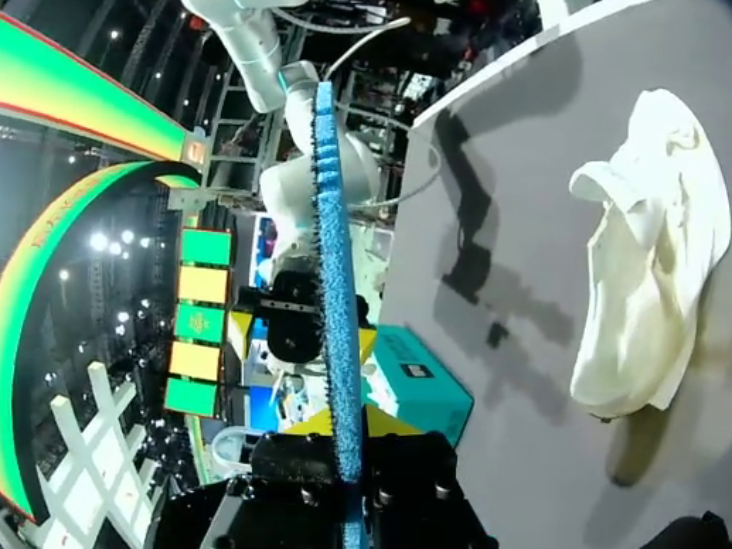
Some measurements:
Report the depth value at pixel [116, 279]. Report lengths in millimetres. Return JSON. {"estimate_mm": 4270}
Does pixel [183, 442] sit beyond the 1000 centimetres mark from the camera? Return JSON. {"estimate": false}
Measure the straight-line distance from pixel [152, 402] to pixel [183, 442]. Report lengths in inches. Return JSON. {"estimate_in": 49.3}
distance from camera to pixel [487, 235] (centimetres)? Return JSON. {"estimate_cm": 48.9}
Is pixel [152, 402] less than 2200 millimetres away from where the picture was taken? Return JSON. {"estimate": false}
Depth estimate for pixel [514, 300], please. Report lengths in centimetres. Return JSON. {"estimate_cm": 40.0}
